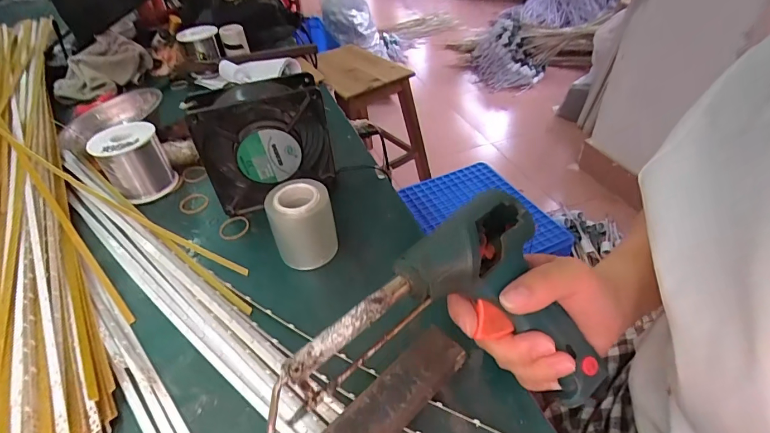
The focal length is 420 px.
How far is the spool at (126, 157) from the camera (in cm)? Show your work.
Edges: (114, 125), (152, 201)
True size ≈ 9.4 cm
Size in pixels = √((152 - 114)² + (201 - 125)²) = 85 px
Depth = focal length × true size / size in pixels = 420 × 9.4 / 85 = 46.4 cm
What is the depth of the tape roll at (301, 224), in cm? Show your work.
Edges: (290, 180), (317, 268)
True size ≈ 8.1 cm
Size in pixels = √((317 - 290)² + (268 - 180)²) = 92 px
Depth = focal length × true size / size in pixels = 420 × 8.1 / 92 = 37.0 cm
